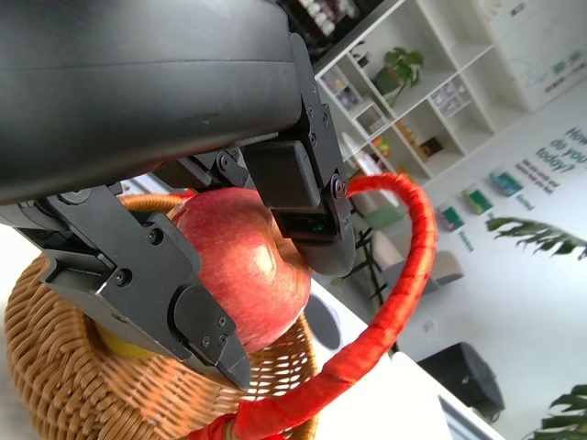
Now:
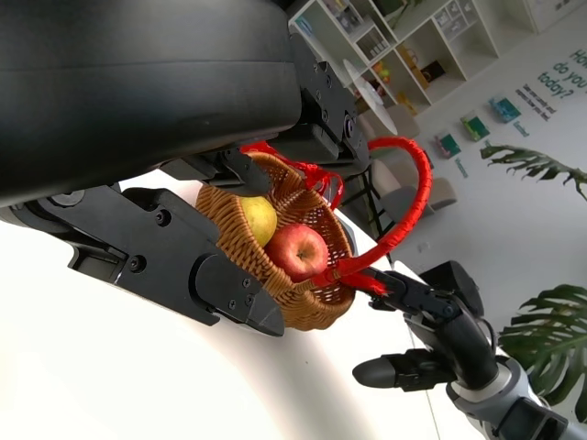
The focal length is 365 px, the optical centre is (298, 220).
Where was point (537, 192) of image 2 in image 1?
[552, 269]
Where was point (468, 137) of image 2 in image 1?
[471, 210]
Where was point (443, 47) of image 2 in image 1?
[440, 124]
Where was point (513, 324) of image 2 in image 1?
[544, 427]
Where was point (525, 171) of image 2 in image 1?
[535, 245]
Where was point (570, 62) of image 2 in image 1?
[567, 139]
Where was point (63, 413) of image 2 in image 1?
out of view
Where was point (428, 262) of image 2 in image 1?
[436, 344]
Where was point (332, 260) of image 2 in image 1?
[292, 368]
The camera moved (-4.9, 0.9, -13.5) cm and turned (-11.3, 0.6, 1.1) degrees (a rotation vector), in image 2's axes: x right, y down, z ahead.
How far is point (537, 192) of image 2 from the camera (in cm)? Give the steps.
Same point in image 1: (552, 269)
Lens distortion: small
Corrected for the turn = (552, 269) rotated by (11.3, -0.6, -1.1) degrees = (545, 192)
Shift in x = 545 − 537 = 8 px, too small to triangulate
Depth by eye ≈ 264.7 cm
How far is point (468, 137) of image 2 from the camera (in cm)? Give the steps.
Same point in image 1: (471, 210)
Lens distortion: small
Corrected for the turn = (471, 210) rotated by (11.3, -0.6, -1.1) degrees = (470, 133)
Shift in y = 133 − 137 = -4 px, too small to triangulate
Depth by eye ≈ 328.6 cm
